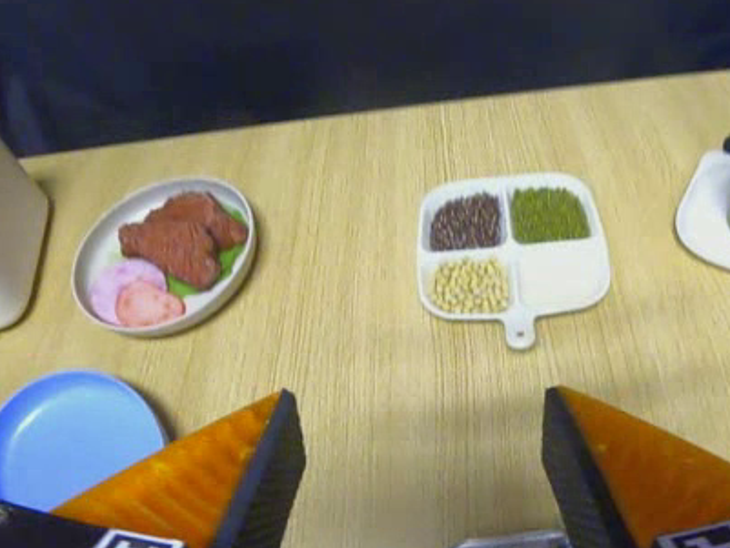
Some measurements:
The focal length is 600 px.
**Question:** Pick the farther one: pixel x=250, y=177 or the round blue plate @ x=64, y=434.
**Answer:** pixel x=250, y=177

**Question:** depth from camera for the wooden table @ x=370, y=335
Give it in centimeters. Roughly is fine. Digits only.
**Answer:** 49

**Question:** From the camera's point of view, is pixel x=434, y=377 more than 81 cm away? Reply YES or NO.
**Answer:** NO

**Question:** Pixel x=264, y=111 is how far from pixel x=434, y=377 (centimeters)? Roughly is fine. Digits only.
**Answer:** 53

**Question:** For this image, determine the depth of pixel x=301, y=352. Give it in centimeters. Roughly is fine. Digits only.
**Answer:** 49

